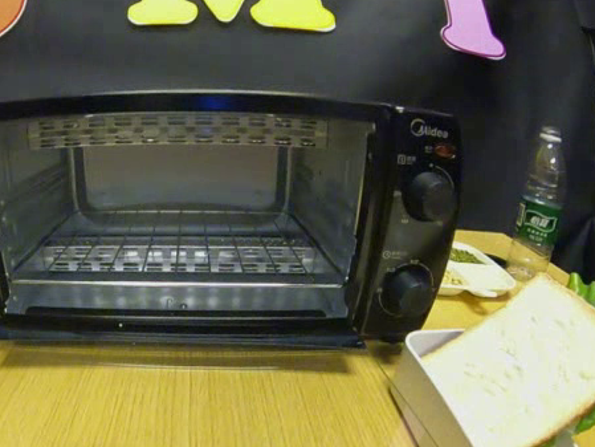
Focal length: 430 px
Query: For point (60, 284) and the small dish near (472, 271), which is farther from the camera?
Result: The small dish near (472, 271).
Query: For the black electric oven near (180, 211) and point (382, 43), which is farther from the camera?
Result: Point (382, 43).
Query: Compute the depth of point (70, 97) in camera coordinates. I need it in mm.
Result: Depth: 201 mm.
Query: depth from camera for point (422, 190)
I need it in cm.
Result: About 24.7 cm.
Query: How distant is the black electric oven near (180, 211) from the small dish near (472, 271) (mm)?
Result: 334 mm
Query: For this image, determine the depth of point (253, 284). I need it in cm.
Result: Estimated at 29.1 cm.
